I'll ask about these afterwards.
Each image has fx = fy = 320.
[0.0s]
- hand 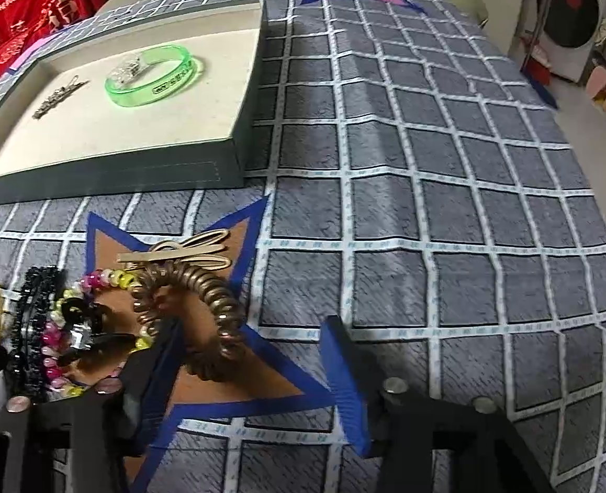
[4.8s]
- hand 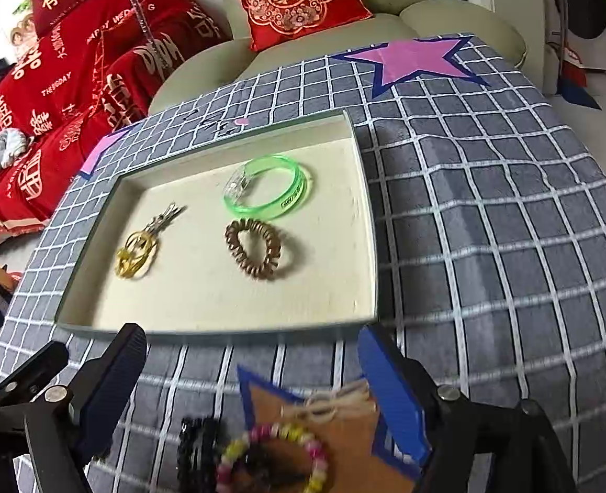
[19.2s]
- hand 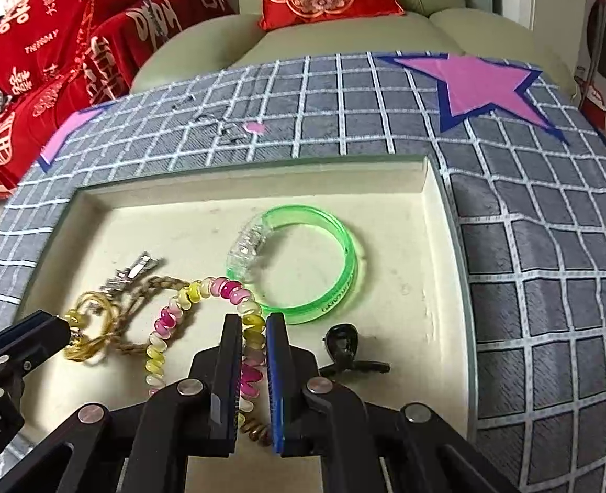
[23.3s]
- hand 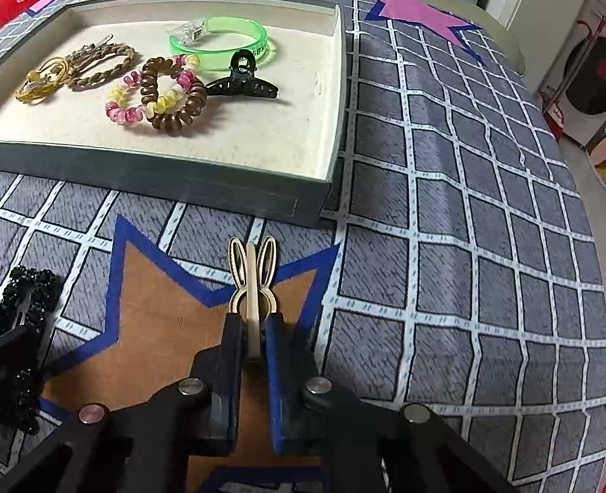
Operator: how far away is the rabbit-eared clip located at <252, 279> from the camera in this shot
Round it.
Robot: 14 centimeters
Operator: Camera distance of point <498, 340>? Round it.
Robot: 14 centimeters
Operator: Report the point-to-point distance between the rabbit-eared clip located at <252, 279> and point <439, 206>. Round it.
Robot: 11 centimeters
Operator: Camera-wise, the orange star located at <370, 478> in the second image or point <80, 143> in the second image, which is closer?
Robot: the orange star located at <370, 478> in the second image
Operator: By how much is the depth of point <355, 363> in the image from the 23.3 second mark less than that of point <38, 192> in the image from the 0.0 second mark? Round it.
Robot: 3 centimeters
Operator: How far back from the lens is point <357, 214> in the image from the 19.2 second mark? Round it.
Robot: 21 centimeters
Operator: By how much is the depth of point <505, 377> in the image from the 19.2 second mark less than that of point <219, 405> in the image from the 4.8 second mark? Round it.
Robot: 5 centimeters
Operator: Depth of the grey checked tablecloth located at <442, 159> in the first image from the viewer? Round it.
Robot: 17 centimeters
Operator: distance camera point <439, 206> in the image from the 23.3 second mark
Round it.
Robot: 17 centimeters
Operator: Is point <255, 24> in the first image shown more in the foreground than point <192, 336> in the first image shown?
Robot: no
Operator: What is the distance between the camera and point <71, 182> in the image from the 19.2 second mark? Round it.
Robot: 30 centimeters
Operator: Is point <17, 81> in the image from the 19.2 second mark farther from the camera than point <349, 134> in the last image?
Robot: yes
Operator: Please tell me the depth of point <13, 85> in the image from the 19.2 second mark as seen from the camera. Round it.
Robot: 109 centimeters
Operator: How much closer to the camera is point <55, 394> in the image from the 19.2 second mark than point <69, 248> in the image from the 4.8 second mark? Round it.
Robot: 20 centimeters
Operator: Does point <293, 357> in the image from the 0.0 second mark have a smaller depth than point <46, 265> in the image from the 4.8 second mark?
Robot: yes
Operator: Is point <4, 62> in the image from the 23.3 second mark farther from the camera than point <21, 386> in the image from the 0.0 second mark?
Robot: yes
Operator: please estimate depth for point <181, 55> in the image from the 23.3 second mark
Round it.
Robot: 18 centimeters
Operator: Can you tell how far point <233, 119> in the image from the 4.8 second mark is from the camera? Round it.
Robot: 41 centimeters
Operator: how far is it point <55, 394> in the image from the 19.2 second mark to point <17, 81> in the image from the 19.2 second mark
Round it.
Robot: 198 centimeters
